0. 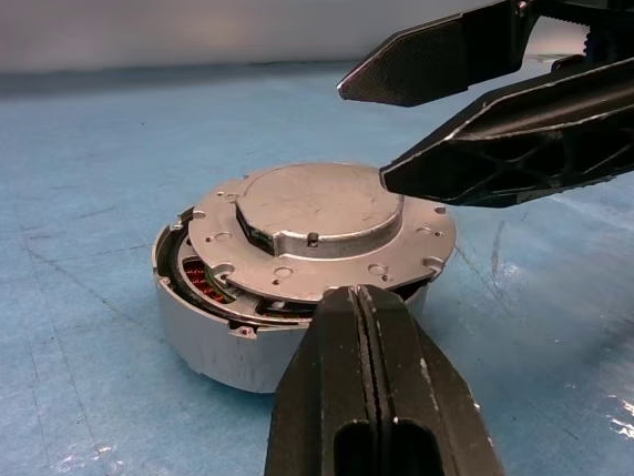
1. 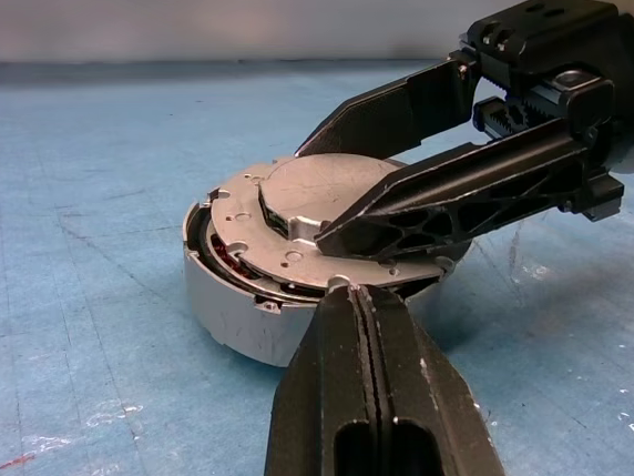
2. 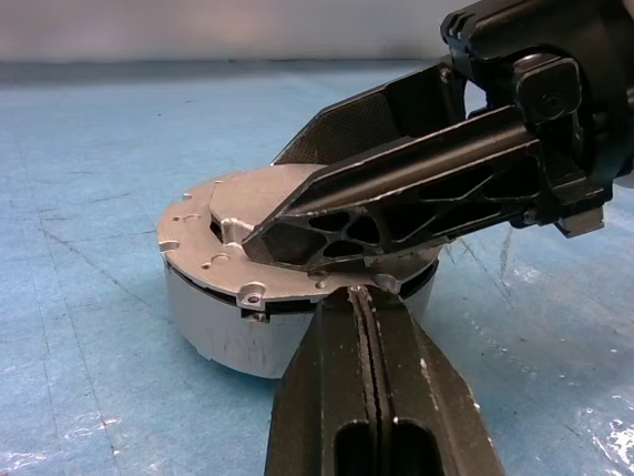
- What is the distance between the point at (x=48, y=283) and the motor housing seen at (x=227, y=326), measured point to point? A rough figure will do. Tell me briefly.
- About 4 in.
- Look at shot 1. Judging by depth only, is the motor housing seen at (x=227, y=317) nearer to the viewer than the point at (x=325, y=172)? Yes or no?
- yes
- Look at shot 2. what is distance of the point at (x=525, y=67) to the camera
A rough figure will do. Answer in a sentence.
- Its depth is about 4 in.
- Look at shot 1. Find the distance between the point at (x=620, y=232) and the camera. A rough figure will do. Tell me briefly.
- Close to 9 in.
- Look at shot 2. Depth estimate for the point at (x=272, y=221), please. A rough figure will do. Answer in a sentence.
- I'd say 4 in.
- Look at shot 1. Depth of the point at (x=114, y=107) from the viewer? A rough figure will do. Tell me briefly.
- Depth: 14 in.
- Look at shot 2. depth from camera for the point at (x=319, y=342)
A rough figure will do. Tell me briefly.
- Depth: 3 in.
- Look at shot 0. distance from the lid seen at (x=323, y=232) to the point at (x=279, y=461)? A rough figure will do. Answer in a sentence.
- It's about 3 in.
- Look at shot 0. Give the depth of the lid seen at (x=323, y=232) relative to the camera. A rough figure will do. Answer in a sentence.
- That's 5 in.
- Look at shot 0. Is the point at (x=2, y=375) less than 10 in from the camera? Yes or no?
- yes
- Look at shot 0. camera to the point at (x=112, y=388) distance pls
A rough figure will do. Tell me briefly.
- Around 5 in.
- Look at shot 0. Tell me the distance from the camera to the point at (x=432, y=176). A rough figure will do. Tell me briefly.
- Somewhere near 4 in.
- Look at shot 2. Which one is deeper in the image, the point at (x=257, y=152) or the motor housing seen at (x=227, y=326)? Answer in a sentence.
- I'd go with the point at (x=257, y=152).
